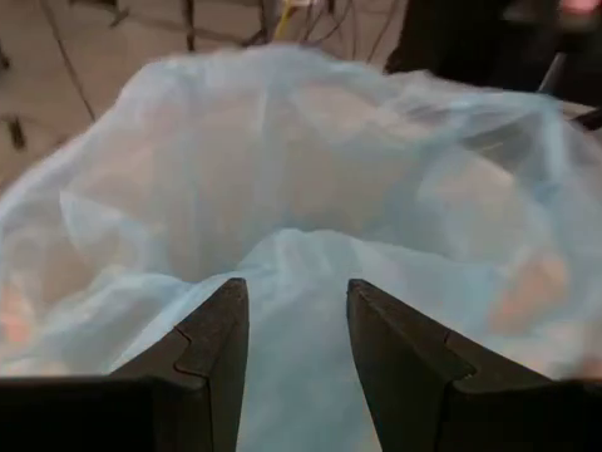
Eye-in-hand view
Query: Compute the depth of the point at (78,57) in camera coordinates. I need it in meters.
Result: 2.55
Query: dist the point at (72,112) to the point at (118,89)? I need it in meters.
Result: 0.30
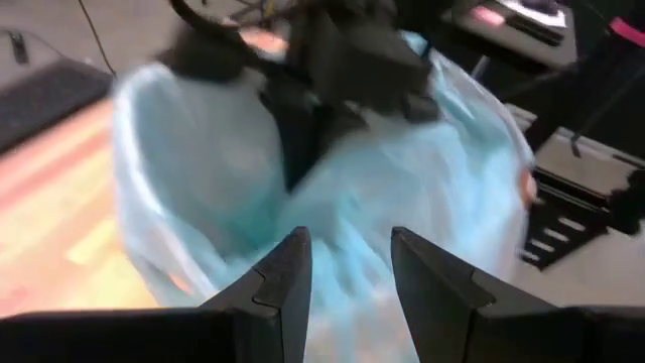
Query: Compute the depth of the point at (327,97) in camera coordinates. I need it in meters.
Result: 0.17
Query: dist the point at (611,148) to the point at (170,63)? I need it in meters.
Result: 2.88
